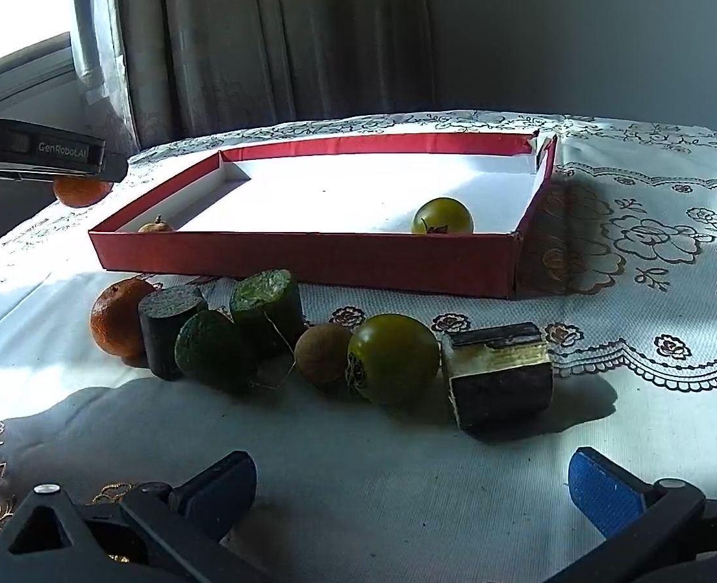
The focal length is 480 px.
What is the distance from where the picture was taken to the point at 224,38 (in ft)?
2.79

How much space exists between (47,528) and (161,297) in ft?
0.55

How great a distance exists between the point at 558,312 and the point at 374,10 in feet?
3.83

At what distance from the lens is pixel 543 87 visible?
1104 mm

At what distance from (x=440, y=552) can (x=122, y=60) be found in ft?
3.02

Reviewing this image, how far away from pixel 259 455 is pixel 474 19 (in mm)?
1285

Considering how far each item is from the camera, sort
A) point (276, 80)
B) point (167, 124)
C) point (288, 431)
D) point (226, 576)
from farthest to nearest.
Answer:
point (276, 80)
point (167, 124)
point (288, 431)
point (226, 576)

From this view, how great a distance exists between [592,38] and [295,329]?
3.713 feet

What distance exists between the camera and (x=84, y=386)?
0.748 ft

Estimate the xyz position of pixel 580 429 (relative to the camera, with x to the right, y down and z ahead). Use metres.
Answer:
(0.079, 0.049, 0.156)

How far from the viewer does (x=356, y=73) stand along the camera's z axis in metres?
1.18

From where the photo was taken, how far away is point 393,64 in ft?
4.02

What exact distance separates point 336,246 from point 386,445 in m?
0.12

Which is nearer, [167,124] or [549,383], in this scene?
[549,383]

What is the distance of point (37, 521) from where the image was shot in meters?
0.07

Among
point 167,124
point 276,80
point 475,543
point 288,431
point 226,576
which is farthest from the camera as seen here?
point 276,80

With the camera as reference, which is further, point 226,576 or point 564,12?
point 564,12

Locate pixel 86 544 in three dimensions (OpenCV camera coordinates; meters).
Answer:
(-0.046, 0.039, 0.063)

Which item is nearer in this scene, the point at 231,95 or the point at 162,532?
the point at 162,532

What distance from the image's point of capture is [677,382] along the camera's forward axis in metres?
0.17

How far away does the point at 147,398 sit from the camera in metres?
0.21

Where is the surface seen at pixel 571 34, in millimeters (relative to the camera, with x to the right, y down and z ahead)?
(495, -643, 987)

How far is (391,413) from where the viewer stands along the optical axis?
18.0 cm
